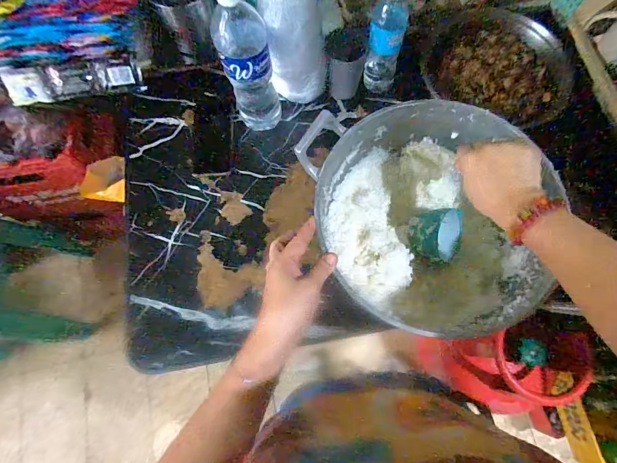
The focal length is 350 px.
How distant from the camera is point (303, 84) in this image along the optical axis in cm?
63.6

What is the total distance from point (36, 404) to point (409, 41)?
1.440 meters

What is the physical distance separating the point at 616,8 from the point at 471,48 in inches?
8.75

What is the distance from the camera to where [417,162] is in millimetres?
522

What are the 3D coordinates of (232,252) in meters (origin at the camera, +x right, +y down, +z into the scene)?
(-0.129, 0.036, 0.622)

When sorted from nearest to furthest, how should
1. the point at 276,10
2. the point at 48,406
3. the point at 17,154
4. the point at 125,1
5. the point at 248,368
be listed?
the point at 248,368 < the point at 276,10 < the point at 125,1 < the point at 17,154 < the point at 48,406

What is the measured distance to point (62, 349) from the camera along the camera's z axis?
3.948 ft

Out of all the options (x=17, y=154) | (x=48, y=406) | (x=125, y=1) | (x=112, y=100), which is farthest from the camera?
(x=48, y=406)

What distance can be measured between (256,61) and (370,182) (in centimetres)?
24.8

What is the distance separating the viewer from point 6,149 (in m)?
0.782

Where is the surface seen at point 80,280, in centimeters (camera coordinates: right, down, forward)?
(-75.5, 16.4, 123.9)

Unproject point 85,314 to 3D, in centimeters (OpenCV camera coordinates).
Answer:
(-73.1, 27.4, 122.6)

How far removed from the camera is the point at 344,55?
2.108 ft

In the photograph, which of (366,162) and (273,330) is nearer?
(273,330)

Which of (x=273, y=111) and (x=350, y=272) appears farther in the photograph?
(x=273, y=111)

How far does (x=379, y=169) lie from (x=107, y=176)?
70.5 cm

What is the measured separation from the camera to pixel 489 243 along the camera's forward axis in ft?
1.746

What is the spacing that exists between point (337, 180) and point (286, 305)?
8.14 inches

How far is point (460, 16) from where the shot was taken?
0.628m

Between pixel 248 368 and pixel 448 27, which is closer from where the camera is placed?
pixel 248 368

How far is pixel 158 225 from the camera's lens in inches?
25.08

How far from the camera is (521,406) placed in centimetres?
106.3

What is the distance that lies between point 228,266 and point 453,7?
2.008 feet
